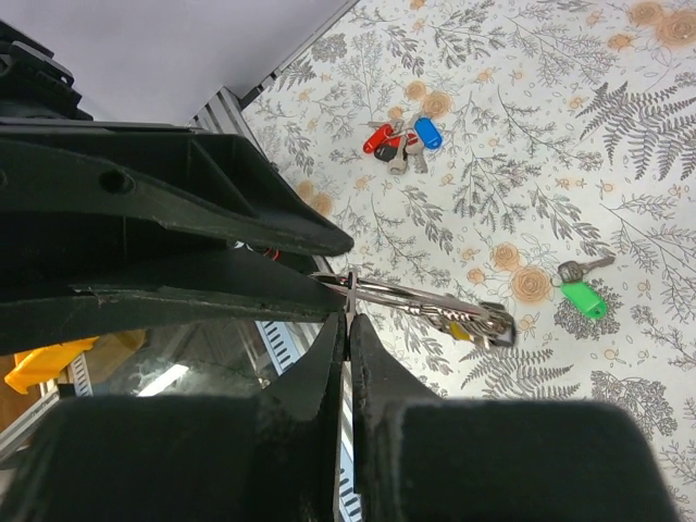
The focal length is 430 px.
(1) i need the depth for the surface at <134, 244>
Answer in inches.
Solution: 7
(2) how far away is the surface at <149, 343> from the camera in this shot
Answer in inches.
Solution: 27
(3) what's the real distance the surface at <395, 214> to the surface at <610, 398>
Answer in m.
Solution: 0.30
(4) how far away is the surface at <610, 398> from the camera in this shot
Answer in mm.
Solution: 394
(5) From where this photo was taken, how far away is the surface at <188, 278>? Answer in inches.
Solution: 6
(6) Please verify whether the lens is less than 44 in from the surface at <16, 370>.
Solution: Yep
